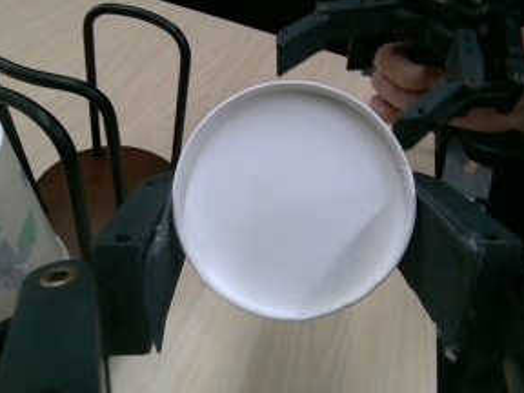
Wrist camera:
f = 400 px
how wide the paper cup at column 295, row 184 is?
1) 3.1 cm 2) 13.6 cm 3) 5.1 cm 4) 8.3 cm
3
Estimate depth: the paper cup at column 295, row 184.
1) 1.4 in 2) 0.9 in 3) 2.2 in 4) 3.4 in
4
